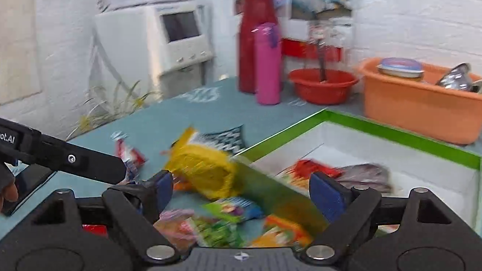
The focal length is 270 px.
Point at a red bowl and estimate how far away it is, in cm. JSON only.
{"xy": [332, 91], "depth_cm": 62.5}
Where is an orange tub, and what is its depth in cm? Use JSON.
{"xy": [450, 116], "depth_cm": 39.6}
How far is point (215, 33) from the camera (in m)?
0.944
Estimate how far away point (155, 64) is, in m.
0.818
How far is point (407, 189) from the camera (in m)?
0.319
